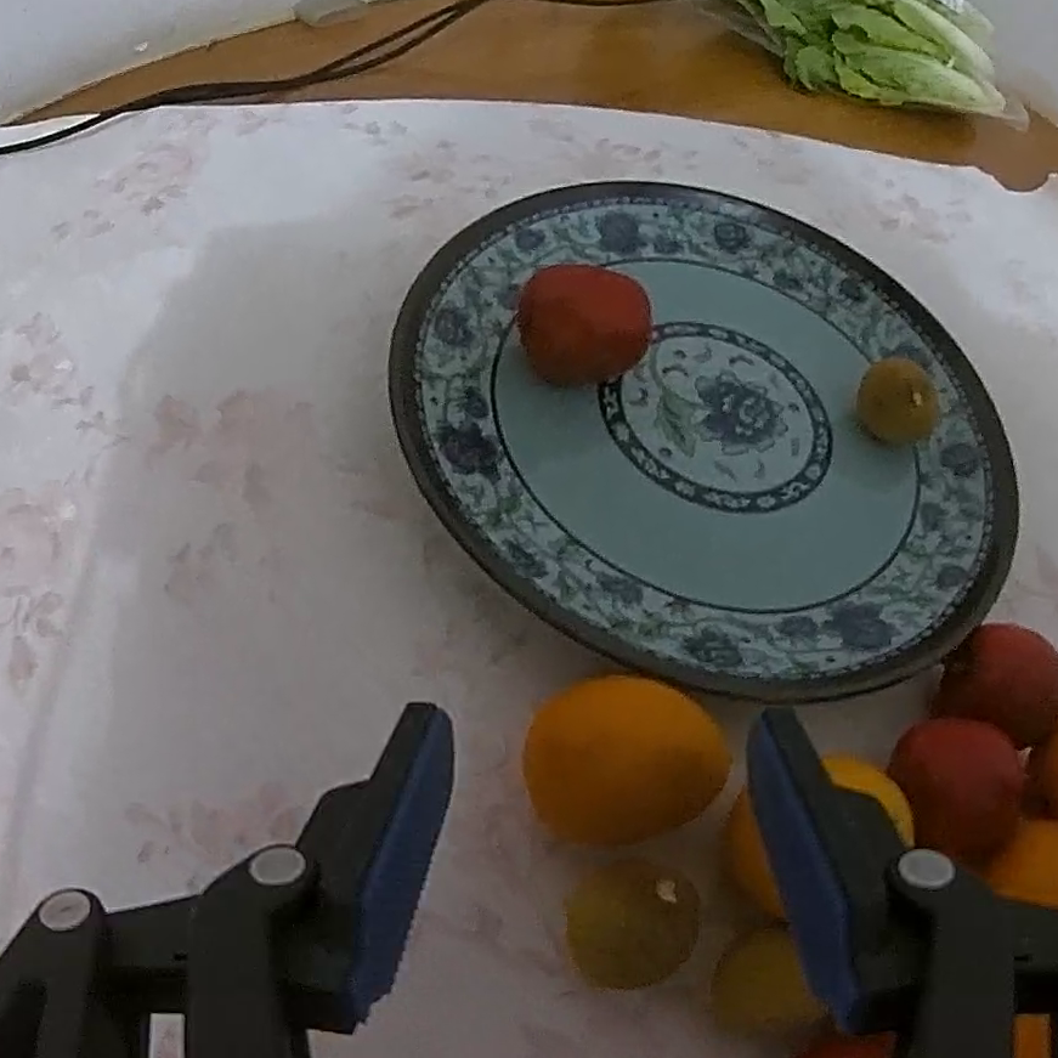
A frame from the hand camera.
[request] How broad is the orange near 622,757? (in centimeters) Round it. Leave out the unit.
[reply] 4
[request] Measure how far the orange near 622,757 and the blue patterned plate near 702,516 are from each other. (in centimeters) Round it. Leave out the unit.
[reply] 8
